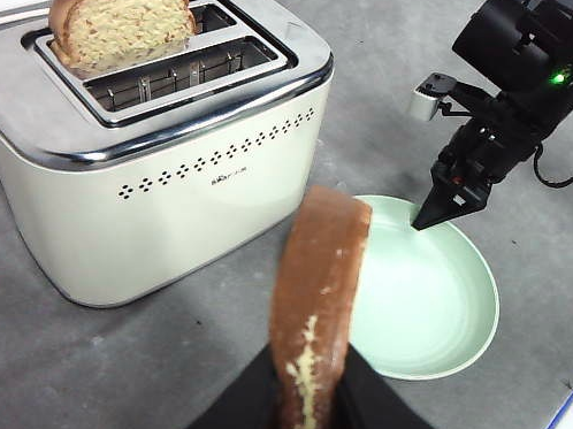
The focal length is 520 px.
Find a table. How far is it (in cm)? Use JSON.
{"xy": [71, 396], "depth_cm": 39.2}
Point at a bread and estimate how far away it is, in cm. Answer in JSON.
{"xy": [318, 304], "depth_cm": 9.7}
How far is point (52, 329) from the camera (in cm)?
42.3
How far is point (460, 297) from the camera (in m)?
0.518
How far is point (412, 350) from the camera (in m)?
0.467
